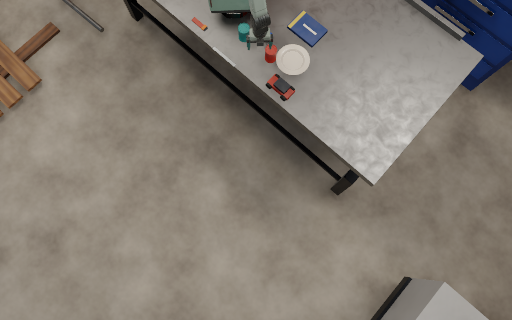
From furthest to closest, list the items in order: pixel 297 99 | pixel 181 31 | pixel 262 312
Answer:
pixel 181 31
pixel 262 312
pixel 297 99

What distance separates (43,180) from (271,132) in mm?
1644

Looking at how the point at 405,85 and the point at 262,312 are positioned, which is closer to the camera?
the point at 405,85

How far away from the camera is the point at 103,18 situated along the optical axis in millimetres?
3146

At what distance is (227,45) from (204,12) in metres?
0.24

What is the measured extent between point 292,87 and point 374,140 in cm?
49.5

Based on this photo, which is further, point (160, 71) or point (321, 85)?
point (160, 71)

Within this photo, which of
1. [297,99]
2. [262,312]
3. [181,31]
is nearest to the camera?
[297,99]

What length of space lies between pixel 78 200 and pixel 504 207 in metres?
2.96

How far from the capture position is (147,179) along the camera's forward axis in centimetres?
284.5

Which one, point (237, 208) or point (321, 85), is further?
point (237, 208)

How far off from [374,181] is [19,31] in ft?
9.42

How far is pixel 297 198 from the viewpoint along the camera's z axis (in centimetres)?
282.1

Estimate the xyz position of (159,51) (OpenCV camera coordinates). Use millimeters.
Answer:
(-736, -828, 3082)

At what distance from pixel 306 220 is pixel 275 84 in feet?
3.64

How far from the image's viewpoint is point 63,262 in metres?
2.71

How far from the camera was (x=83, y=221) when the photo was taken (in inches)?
109.13

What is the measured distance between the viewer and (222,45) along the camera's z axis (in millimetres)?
2164

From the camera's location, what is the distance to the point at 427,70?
7.015ft

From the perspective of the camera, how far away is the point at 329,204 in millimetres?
2813

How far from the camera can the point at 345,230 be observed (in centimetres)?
277.1

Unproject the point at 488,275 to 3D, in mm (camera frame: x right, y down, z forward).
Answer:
(1557, 774, 2707)

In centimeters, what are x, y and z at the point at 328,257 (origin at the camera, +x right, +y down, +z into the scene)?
(48.9, 65.8, 272.7)
